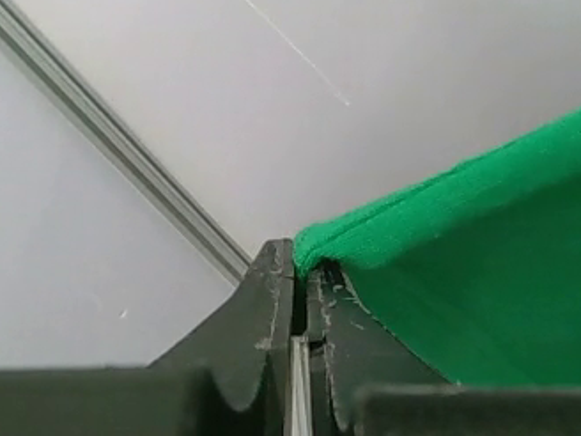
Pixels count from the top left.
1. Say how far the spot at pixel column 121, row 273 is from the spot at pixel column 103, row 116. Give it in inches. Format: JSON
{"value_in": 6.9}
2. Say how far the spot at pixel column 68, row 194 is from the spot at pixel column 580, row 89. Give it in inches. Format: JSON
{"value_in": 22.6}
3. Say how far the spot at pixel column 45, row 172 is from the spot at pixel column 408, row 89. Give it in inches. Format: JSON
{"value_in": 15.4}
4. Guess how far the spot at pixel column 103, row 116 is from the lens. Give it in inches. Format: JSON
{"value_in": 29.1}
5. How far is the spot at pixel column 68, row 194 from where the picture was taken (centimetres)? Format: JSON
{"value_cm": 66.4}
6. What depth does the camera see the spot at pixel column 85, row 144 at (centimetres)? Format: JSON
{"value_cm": 72.7}
